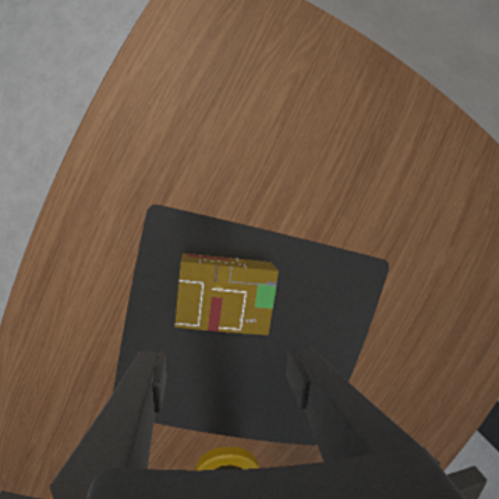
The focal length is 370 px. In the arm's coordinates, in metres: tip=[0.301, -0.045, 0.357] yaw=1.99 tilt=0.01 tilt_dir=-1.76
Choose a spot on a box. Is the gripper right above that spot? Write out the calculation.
Box: pixel (226, 294)
Going straight down, the gripper lands at: (208, 236)
Offset right in the picture ≈ 0.017 m
Offset up in the picture ≈ -0.053 m
Picture right, in the arm's axes = (cos(yaw), sin(yaw)) = (cos(1.99), sin(1.99)) = (-0.407, 0.913)
Picture up, in the arm's axes = (-sin(yaw), cos(yaw)) = (-0.913, -0.407)
Move = offset right · picture right + offset up · picture up = 0.017 · (-0.407, 0.913) + (-0.053) · (-0.913, -0.407) = (0.041, 0.037) m
Target = tip + move = (0.301, -0.045) + (0.041, 0.037) = (0.342, -0.008) m
Length of the move = √(0.041² + 0.037²) = 0.055 m
Lined up (within 0.02 m)? 0.055 ≥ 0.02, so no
